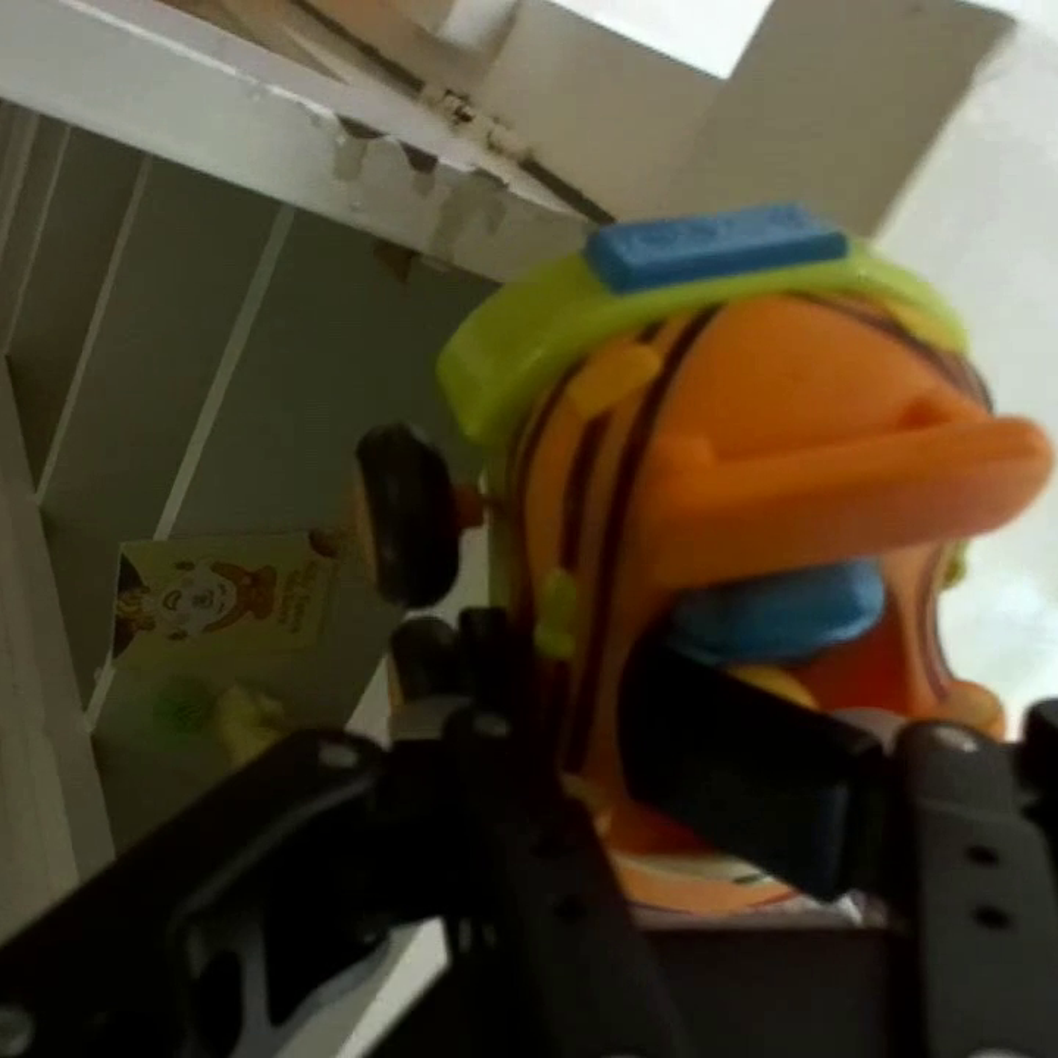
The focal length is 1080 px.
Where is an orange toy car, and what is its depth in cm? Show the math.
Location: (713, 387)
Edge pixels: (531, 651), (988, 400)
Apparent size = √((988 - 531)² + (651 - 400)²) = 521 px
Actual size ≈ 6.3 cm
Depth = focal length × actual size / apparent size = 1080 × 6.3 / 521 = 13.1 cm
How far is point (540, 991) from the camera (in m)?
0.077
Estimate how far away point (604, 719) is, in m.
0.139
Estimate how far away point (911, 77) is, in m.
0.212
